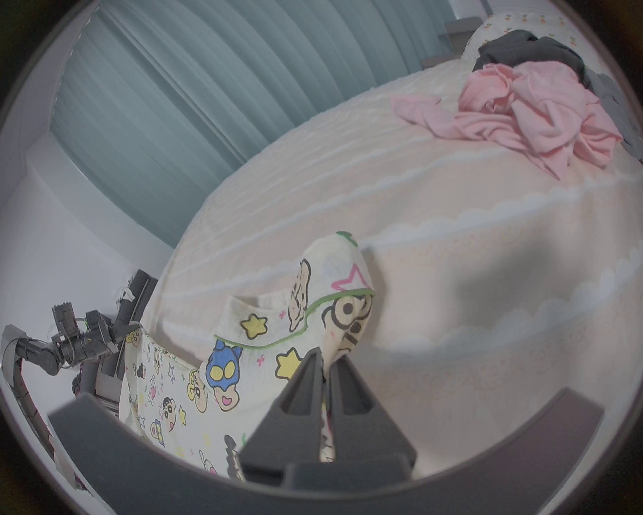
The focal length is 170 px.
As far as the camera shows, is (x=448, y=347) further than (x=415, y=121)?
No

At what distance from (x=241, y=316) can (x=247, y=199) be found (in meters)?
0.344

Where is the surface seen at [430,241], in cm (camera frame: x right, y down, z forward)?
(7.3, -1.1, 10.4)

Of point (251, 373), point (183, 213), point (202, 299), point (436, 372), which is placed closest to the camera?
point (436, 372)

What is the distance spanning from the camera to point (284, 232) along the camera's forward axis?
0.211 meters

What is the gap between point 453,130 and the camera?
0.446 ft

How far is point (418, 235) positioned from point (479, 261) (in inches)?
1.73

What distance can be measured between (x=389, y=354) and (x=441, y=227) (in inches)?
3.51

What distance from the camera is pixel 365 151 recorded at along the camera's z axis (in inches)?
8.77

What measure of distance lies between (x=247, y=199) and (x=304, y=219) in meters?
0.278

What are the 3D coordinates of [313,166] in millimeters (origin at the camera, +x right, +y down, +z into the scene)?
(-14, -165, 290)

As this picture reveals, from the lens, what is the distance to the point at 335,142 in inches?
12.11

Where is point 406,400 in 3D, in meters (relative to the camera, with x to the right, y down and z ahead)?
(0.042, 0.070, 0.065)

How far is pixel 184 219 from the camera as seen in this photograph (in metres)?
1.470

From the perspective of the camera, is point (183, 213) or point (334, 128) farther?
point (183, 213)

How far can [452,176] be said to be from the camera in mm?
119

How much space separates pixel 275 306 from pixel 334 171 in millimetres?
197

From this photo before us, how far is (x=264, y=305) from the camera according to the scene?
0.490 ft

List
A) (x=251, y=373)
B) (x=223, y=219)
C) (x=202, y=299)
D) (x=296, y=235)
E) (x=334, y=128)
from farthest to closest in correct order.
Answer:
(x=223, y=219) > (x=334, y=128) > (x=202, y=299) > (x=296, y=235) > (x=251, y=373)

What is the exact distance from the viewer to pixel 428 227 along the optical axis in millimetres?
110

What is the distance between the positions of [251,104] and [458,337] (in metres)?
1.311

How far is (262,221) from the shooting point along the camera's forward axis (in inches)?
10.66
